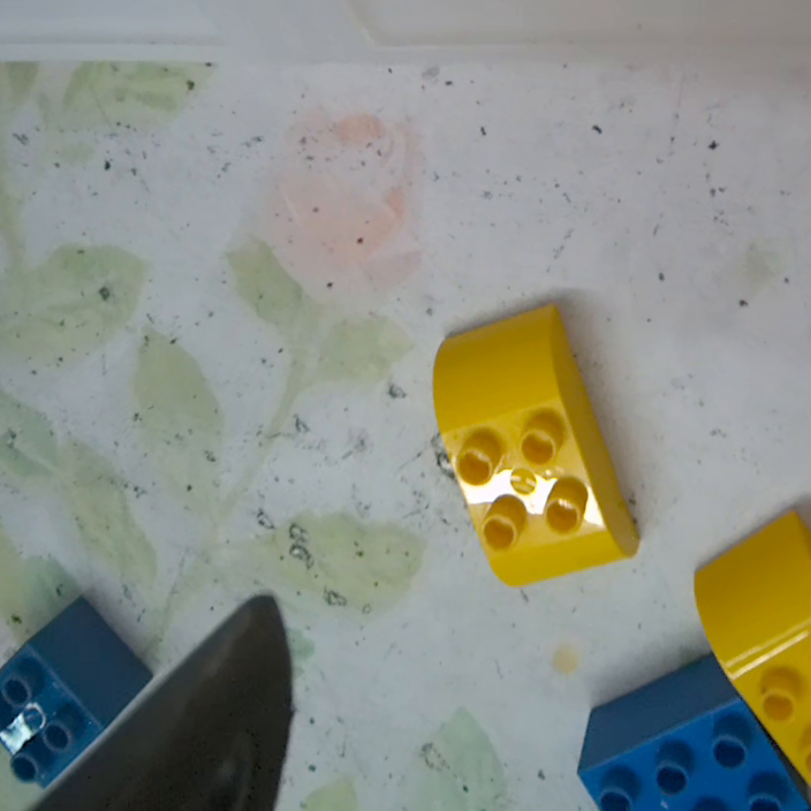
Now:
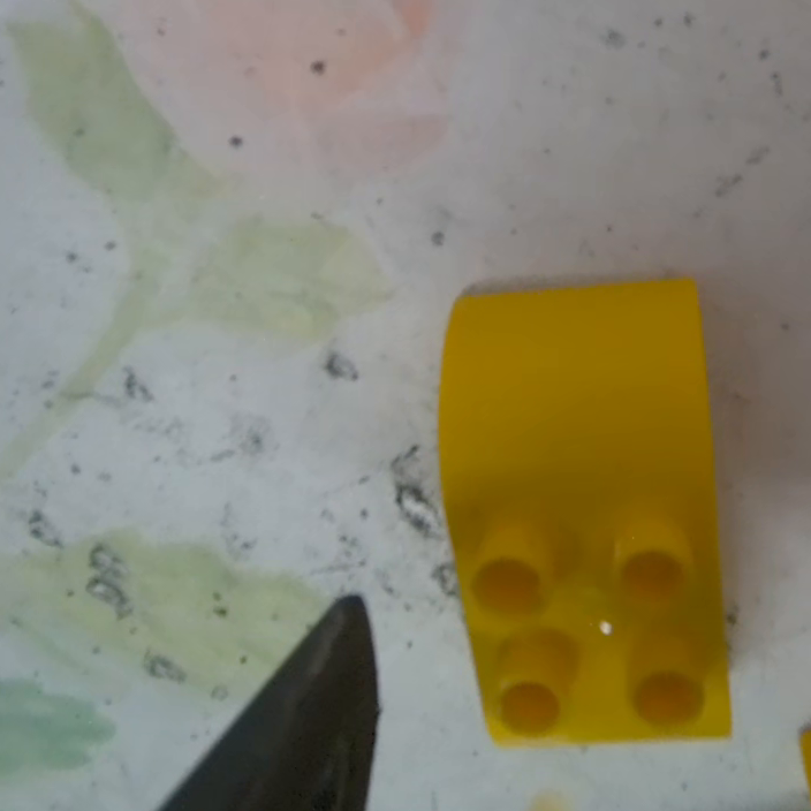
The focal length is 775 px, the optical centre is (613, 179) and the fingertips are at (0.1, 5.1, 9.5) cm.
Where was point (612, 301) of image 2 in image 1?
[508, 320]
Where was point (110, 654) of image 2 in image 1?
[305, 595]
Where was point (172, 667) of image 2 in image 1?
[339, 597]
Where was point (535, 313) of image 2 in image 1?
[472, 334]
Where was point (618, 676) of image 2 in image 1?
[543, 524]
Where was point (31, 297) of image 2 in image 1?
[247, 386]
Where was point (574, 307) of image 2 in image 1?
[490, 326]
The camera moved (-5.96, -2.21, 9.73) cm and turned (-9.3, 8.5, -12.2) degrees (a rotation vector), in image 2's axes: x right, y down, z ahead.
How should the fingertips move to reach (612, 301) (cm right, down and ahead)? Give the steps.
Match in image 1: (508, 320)
Lens distortion: small
With the camera's turn undone = (508, 320) rotated by (9.3, -8.5, 12.2) degrees = (376, 158)
Shift in x = 376 - 612 = -236 px
Pixels from centre = 376 - 613 = -237 px
Depth = (focal length · move right - pixels from centre · move ahead) / shift = (775 · (-5.96) - (-237) · 9.73) / (-236) = (-4619 - (-2306.01)) / (-236) = -2312.99 / (-236) = 9.8 cm
Right of the camera = (x - centre x) · depth / focal length = (612 - 613) · 9.8 / 775 = 0.0 cm
Down from the camera = (y - centre y) · depth / focal length = (301 - 179) · 9.8 / 775 = 1.5 cm
From the fingertips = (right, down, depth) - fingertips = (0.0, 1.5, 9.8) - (0.1, 5.1, 9.5) = (-0.1, -3.6, 0.3) cm
Is that point where the fingertips would close? no
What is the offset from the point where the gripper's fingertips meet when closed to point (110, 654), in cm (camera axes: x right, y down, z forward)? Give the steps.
Match in image 1: (305, 595)
Lens distortion: small
With the camera's turn undone = (305, 595) rotated by (9.3, -8.5, 12.2) degrees = (118, 386)
Shift in y = 386 - 654 = -268 px
Pixels from centre = 386 - 179 = 207 px
Depth = (focal length · move down - pixels from centre · move ahead) / shift = (775 · (-2.21) - 207 · 9.73) / (-268) = (-1712.75 - 2014.11) / (-268) = -3726.86 / (-268) = 13.9 cm
Right of the camera ≈ -9.1 cm
Down from the camera ≈ 8.0 cm
From the fingertips = (right, down, depth) - fingertips = (-9.1, 8.0, 13.9) - (0.1, 5.1, 9.5) = (-9.2, 2.9, 4.4) cm
Is that point where the fingertips would close? no
